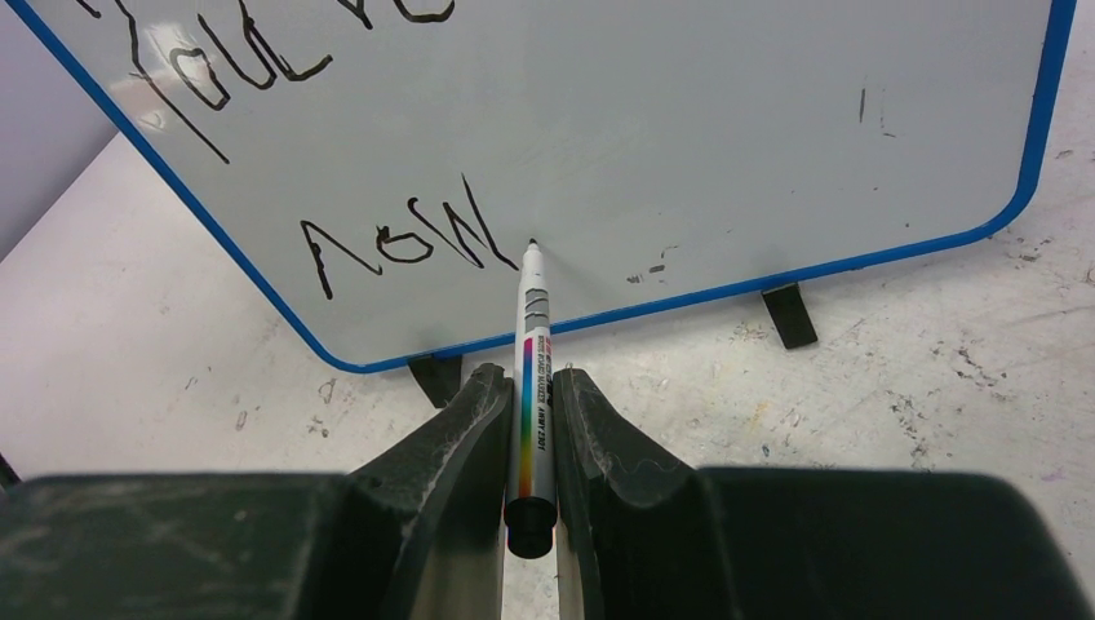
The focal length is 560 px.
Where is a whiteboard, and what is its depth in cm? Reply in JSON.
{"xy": [775, 129], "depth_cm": 18.3}
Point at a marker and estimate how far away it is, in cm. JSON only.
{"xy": [532, 336], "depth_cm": 15.9}
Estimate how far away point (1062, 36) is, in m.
0.155
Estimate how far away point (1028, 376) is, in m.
0.195
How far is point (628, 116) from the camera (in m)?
0.190
